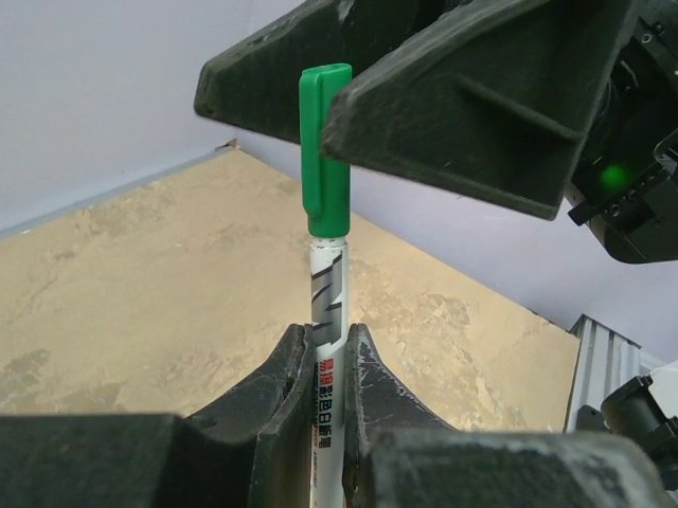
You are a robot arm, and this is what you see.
(1) Am I right that the spot at 366,289 is closer to the camera than the spot at 668,485, or not?
A) Yes
B) No
Solution: B
(2) Judge whether the spot at 540,229 lies more than 100 cm away from the camera.
A) Yes
B) No
Solution: B
(3) Could you check which is nearer to the camera, the spot at 129,93 or the spot at 271,175?
A) the spot at 129,93
B) the spot at 271,175
Solution: A
